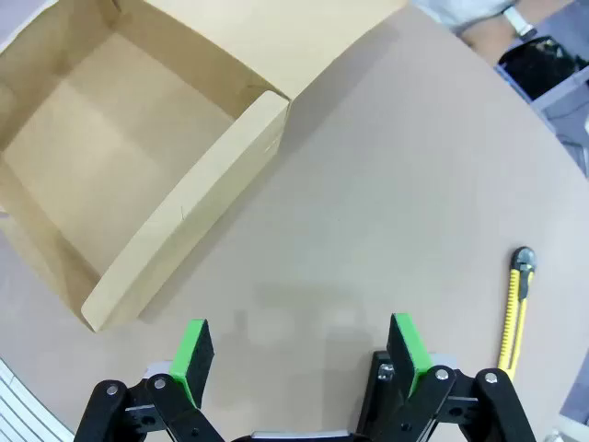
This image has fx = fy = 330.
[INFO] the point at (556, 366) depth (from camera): 29.2 cm.
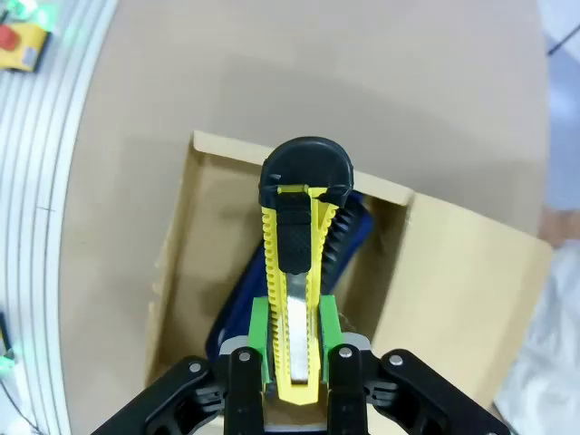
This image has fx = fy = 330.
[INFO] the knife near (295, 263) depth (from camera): 12.2 cm.
